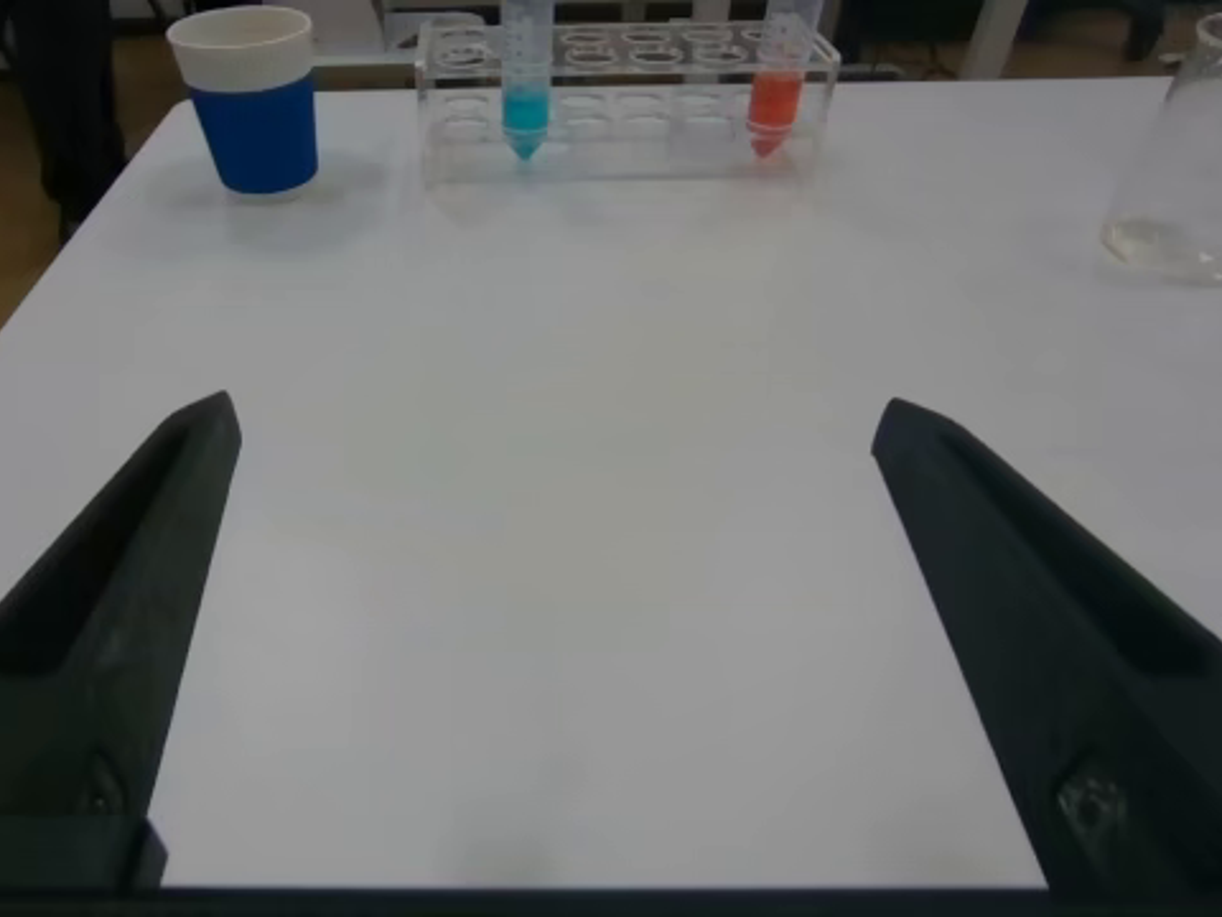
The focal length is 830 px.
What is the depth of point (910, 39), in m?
2.931
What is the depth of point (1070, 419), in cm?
33.7
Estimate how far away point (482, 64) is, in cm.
49.2
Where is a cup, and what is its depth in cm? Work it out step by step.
Position in the image: (243, 49)
Edges: (194, 103), (311, 98)
Size in the image = √((311 − 194)² + (103 − 98)²) = 117 px
True size ≈ 6.3 cm
Depth = focal length × true size / size in the image = 830 × 6.3 / 117 = 44.7 cm
